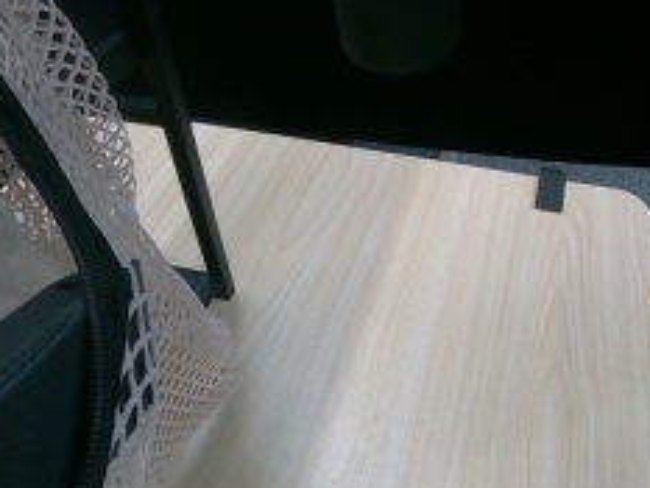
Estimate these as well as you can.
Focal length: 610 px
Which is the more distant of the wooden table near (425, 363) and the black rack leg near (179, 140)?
That's the wooden table.
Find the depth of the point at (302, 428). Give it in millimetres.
It's about 339 mm away.
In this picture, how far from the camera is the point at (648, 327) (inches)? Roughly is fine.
That's 15 in.
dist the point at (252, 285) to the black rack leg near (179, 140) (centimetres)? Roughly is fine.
Close to 13 cm.
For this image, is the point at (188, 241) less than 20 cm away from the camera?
Nope.
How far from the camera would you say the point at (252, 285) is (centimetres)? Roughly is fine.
Maybe 41 cm.
